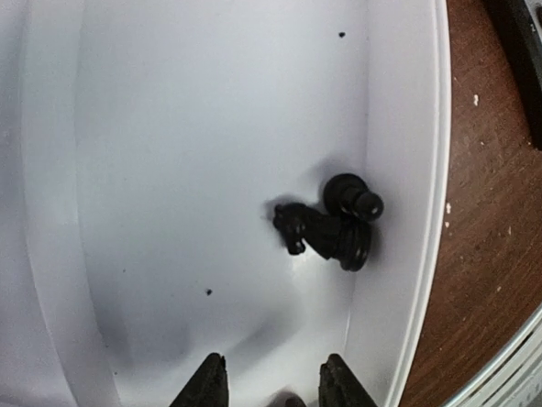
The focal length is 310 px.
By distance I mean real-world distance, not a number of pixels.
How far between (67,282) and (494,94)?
0.628 ft

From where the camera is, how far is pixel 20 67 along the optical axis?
7.5cm

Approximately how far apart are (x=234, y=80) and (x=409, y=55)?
5.5 cm

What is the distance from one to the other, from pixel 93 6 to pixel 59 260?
3.38 inches

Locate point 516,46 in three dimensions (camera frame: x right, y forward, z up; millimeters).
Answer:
(115, 100, 74)

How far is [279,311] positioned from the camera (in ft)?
0.36

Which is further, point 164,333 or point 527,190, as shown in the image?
point 527,190

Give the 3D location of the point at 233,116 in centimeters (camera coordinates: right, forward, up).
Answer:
(-1.2, 9.3, 2.7)

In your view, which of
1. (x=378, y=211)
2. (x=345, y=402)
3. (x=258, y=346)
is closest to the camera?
(x=345, y=402)

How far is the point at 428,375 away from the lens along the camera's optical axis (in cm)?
13.8

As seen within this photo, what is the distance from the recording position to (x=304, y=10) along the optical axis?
0.09 meters

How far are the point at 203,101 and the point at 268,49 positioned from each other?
0.03 m

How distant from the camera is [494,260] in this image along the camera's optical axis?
0.13m

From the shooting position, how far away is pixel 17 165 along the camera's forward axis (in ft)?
0.27

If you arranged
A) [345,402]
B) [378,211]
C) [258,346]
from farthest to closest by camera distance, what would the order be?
[258,346]
[378,211]
[345,402]

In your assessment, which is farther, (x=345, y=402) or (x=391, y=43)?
(x=391, y=43)

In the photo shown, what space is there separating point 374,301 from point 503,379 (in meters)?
0.18

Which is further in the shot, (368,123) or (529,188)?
(529,188)

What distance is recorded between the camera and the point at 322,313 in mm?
113

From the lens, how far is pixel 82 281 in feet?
0.30

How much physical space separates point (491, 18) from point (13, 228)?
223 millimetres

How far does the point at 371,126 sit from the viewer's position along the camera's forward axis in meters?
0.10

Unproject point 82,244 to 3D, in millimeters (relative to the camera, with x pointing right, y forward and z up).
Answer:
(-64, 92, -14)
